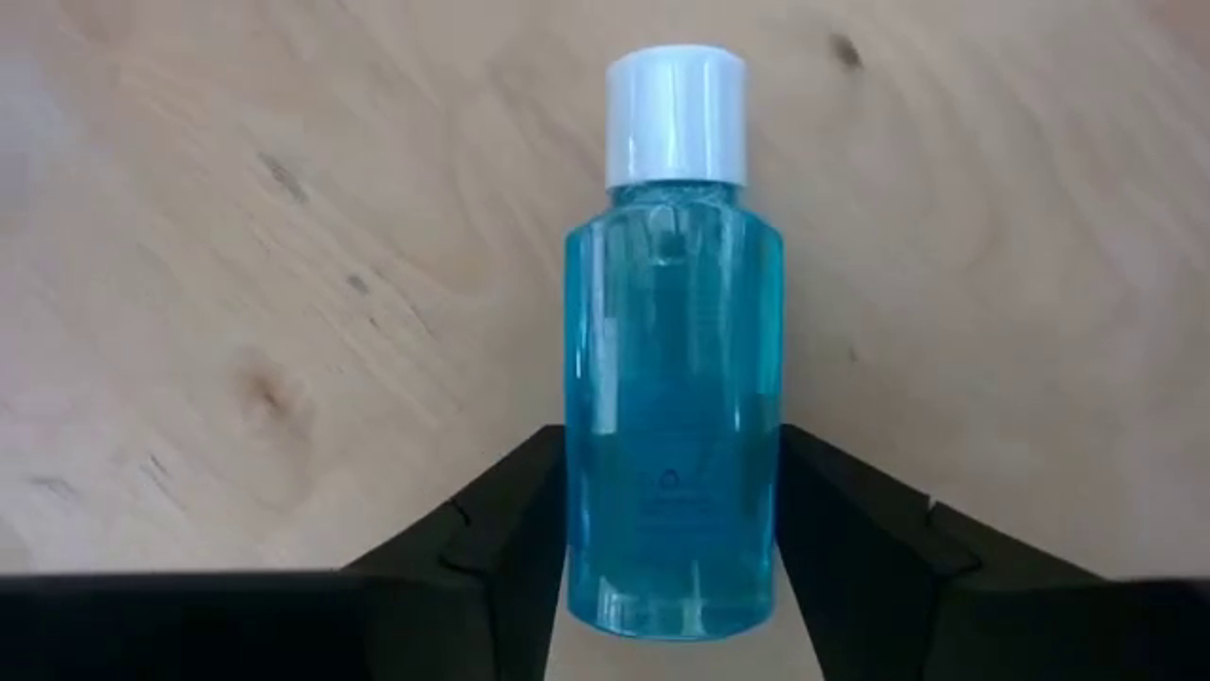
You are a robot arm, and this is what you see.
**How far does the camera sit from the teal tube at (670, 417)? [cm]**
9.0 centimetres.

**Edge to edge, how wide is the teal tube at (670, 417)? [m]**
0.034 metres.

